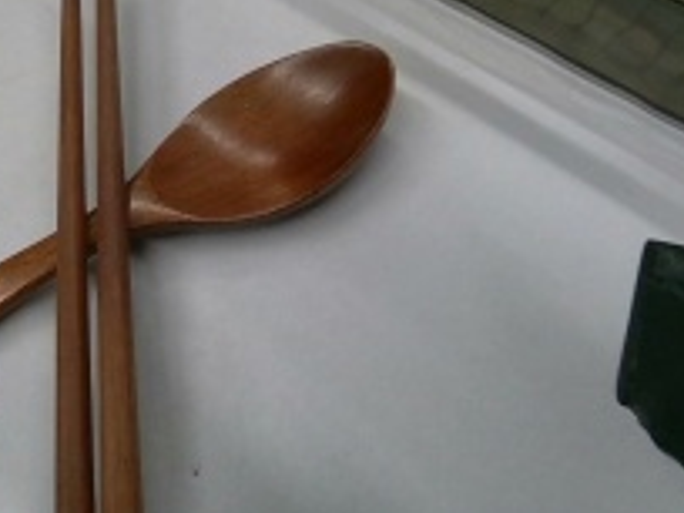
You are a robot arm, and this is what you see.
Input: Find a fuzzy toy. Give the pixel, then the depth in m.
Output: I'd need a view that shows the fuzzy toy, and this one doesn't.
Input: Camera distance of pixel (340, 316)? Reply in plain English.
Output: The depth of pixel (340, 316) is 0.163m.
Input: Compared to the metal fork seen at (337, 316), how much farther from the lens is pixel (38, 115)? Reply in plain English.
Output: This photo doesn't show any metal fork.
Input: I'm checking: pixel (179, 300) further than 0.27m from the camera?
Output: no
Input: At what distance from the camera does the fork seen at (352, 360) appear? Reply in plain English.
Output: I'd need a view that shows the fork, and this one doesn't.
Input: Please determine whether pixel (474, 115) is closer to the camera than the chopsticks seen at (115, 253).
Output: no
